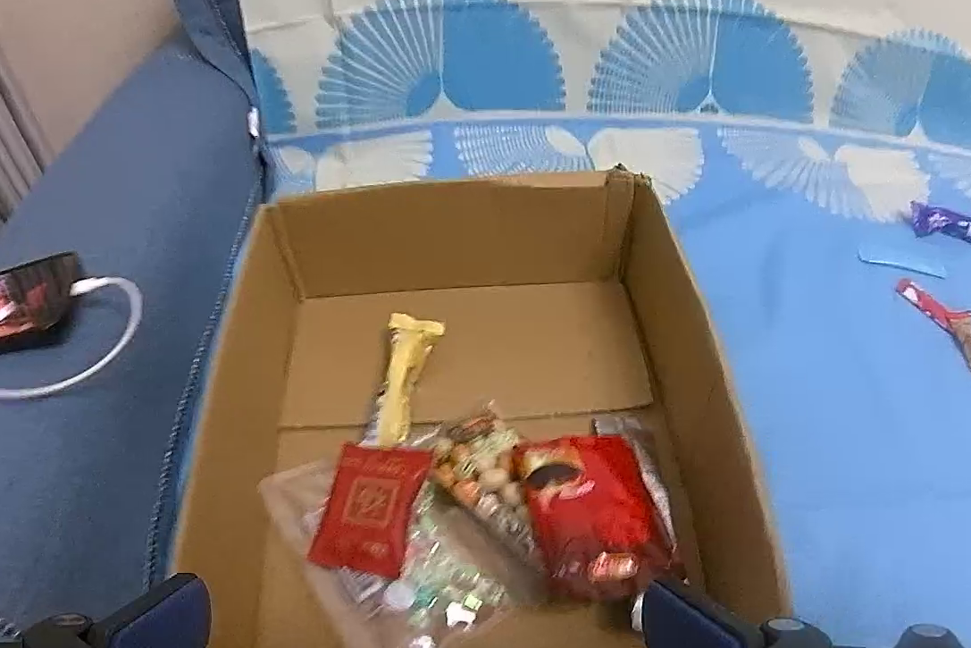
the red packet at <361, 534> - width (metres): 0.049
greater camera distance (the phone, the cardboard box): cardboard box
